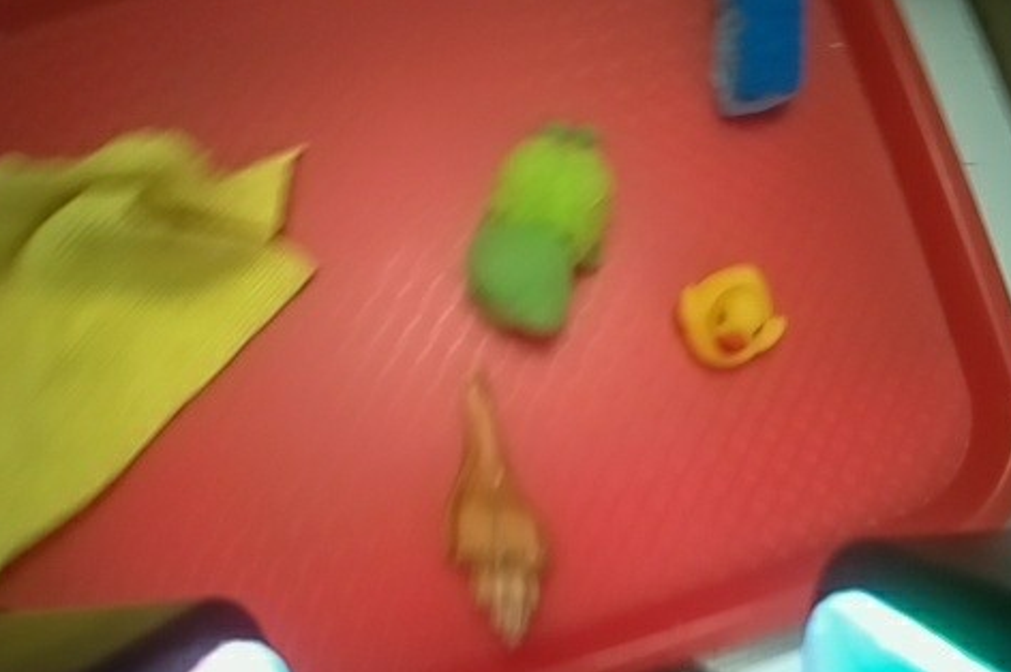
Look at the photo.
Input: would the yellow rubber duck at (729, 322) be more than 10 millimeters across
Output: Yes.
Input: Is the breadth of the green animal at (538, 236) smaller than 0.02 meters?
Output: No.
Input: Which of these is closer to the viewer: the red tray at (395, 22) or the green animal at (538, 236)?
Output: The green animal.
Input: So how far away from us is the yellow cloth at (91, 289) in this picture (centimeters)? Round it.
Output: 23 centimeters.
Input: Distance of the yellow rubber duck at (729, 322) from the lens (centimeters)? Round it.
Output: 23 centimeters.
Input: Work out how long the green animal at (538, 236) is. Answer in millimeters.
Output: 70 millimeters.
